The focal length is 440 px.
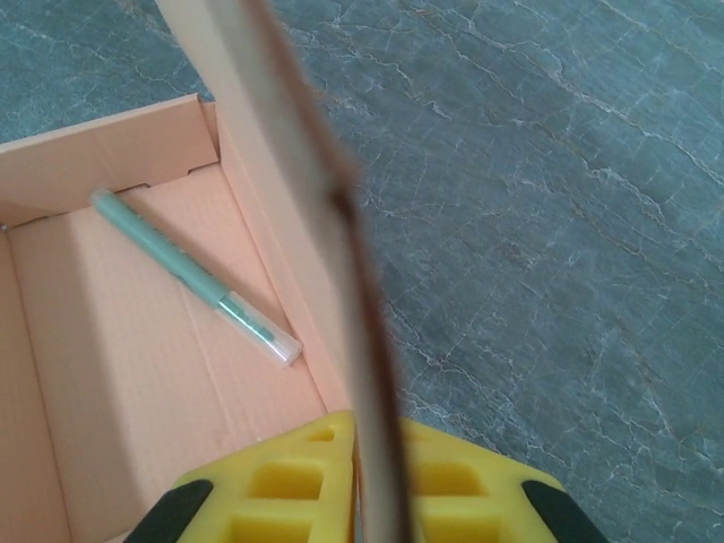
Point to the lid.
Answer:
[329, 204]

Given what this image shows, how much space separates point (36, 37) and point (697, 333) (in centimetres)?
38.3

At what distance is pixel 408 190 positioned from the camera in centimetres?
22.1

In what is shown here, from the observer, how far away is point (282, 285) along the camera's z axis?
0.645ft

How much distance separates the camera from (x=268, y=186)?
204 millimetres

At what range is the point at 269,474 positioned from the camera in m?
0.071

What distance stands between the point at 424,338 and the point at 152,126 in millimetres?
150

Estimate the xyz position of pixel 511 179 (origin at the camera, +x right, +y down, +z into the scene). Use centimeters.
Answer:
(7.4, -4.5, 22.5)

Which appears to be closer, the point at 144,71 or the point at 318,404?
the point at 318,404

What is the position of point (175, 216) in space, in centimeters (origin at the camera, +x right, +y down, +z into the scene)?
(-9.0, -2.4, 20.9)

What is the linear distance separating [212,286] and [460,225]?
0.118 meters

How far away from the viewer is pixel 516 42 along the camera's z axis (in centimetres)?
26.0

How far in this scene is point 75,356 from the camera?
0.182 meters

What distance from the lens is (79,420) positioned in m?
0.173

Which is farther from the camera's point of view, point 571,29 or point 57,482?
point 571,29

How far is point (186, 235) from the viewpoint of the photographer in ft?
0.674

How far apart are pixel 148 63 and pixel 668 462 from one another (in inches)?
12.67

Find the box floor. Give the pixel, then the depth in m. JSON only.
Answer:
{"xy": [126, 362], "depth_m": 0.182}

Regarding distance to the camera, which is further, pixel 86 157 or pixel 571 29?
pixel 571 29
